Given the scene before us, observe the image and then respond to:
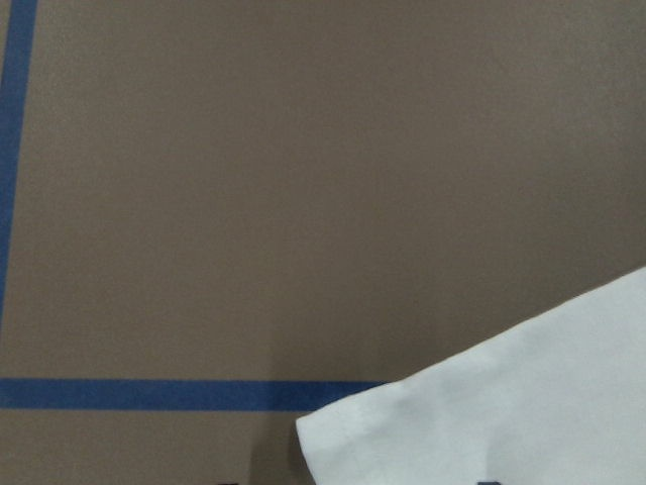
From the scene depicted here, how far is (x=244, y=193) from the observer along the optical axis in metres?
0.170

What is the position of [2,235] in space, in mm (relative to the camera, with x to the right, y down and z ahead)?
(-114, -3, 166)

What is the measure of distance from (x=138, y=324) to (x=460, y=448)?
0.383 feet

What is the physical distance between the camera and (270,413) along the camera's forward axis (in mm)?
158

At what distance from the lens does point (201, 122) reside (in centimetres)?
17.4

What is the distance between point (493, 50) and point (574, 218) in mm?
71

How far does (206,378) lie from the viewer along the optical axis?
159 mm

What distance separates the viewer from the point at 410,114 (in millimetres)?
176

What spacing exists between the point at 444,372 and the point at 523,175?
0.077m

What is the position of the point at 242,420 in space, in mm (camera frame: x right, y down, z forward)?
(-27, 59, 157)

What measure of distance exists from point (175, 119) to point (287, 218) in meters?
0.056

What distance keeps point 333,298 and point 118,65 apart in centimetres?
11.9

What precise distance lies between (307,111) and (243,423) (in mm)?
113

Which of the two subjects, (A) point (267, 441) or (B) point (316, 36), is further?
(B) point (316, 36)

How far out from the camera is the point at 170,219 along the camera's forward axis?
168 mm

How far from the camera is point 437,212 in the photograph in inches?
6.68

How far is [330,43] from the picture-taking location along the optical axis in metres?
0.180

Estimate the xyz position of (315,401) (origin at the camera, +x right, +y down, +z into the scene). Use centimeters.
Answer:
(-0.3, 5.3, 15.9)

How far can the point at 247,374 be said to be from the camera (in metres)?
0.160

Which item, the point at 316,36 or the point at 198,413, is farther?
the point at 316,36
